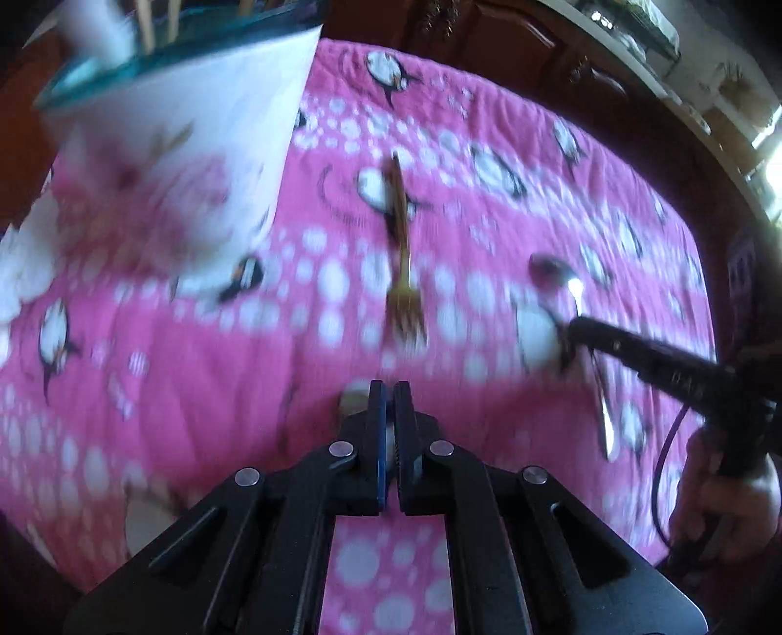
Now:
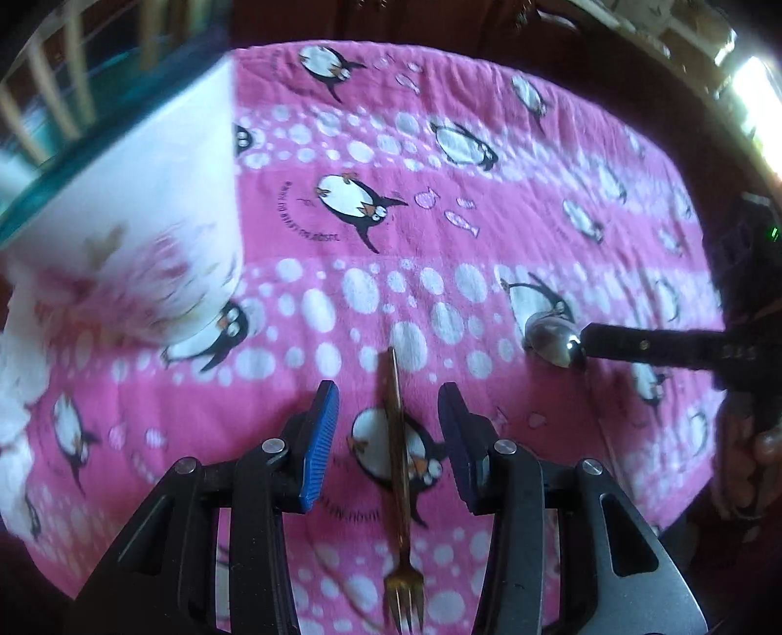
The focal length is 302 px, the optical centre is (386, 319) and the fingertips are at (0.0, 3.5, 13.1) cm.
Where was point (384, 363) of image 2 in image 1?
[384, 344]
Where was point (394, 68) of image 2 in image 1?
[449, 90]
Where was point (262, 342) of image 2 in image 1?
[271, 298]
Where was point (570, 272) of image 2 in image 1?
[576, 308]
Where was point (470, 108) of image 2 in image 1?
[510, 141]
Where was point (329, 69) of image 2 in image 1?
[390, 77]
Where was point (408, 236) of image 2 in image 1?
[431, 238]
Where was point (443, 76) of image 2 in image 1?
[491, 108]
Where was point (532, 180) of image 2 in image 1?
[555, 219]
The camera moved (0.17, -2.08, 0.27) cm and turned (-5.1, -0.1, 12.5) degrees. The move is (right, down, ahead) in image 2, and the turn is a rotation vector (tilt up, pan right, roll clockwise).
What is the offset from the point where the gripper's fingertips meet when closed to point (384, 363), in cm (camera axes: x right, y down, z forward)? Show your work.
In image 1: (384, 344)
Lens distortion: small
Corrected for the turn = (384, 344) rotated by (5.1, 0.1, -12.5) degrees = (387, 317)
Parallax in y = 317 − 363 = -46 px
Pixels from centre = 317 − 319 = -2 px
Depth = (focal length × move down − pixels from centre × move ahead) / parallax = (302 × (-2.08) − (-2) × 0.27) / (-46) = (-628.16 − (-0.54)) / (-46) = -627.62 / (-46) = 13.6 cm
Right of the camera = (x − centre x) × depth / focal length = (384 − 386) × 13.6 / 302 = -0.1 cm
Down from the camera = (y − centre y) × depth / focal length = (363 − 319) × 13.6 / 302 = 2.0 cm
Offset = (right, down, depth) − fingertips = (-0.1, 2.0, 13.6) − (0.0, 3.5, 13.1) = (-0.1, -1.5, 0.5) cm
Between the fingers? maybe
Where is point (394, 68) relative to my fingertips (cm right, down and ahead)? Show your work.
In image 1: (449, 90)
Lens distortion: too large to triangulate
Estimated depth ≈ 18.5 cm
Right of the camera ≈ 0.7 cm
Down from the camera ≈ -20.8 cm
Offset = (right, down, depth) − fingertips = (0.7, -20.8, 18.5) − (0.0, 3.5, 13.1) = (0.7, -24.3, 5.4) cm
Between the fingers? no
